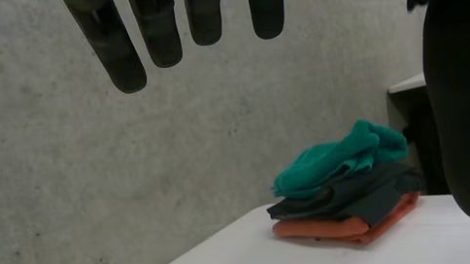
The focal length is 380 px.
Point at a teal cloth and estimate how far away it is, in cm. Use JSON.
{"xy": [372, 144], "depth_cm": 61.1}
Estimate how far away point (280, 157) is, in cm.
112.1
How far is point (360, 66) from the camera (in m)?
1.559
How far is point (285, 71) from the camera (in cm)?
117.6
